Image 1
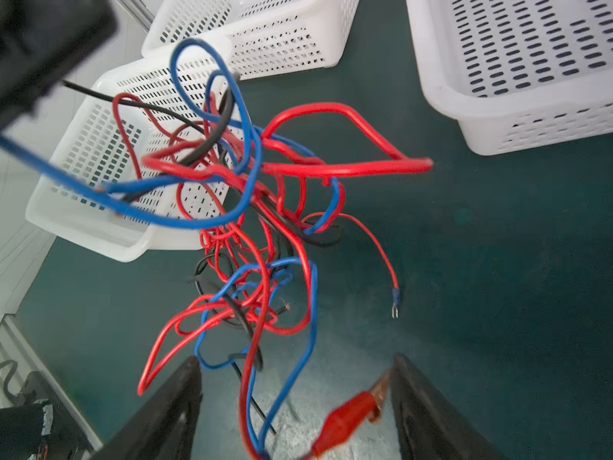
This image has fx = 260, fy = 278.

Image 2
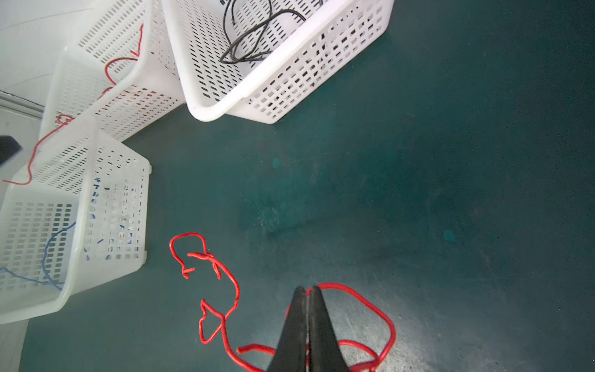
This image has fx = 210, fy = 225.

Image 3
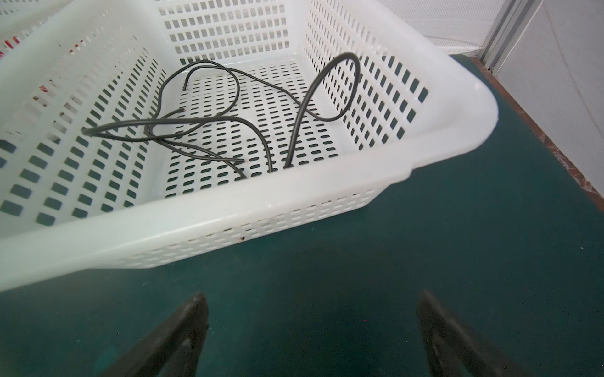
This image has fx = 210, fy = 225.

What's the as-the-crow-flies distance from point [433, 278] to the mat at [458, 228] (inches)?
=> They're about 1.9in apart.
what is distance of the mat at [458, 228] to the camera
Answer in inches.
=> It's 6.9in away.
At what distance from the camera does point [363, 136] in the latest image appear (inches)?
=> 7.7in from the camera.
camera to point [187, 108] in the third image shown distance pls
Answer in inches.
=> 10.5in from the camera.
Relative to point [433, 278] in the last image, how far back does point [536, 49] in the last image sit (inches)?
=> Estimated 5.6in.
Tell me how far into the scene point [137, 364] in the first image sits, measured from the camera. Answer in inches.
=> Roughly 13.0in from the viewpoint.
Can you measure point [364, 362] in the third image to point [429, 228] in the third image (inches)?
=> I'd say 4.1in.
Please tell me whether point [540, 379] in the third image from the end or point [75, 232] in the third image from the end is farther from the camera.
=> The more distant is point [75, 232] in the third image from the end.
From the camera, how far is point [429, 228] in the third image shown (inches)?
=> Roughly 6.9in from the viewpoint.
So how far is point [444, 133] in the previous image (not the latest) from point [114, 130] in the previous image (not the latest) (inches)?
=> Approximately 22.3in.
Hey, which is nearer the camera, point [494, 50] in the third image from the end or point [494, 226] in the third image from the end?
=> Point [494, 226] in the third image from the end is closer.
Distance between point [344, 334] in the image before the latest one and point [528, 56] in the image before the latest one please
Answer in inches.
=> Around 11.8in.
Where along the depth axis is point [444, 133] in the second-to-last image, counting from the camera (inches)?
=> Roughly 8.1in.
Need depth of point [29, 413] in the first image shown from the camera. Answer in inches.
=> Maybe 13.2in.
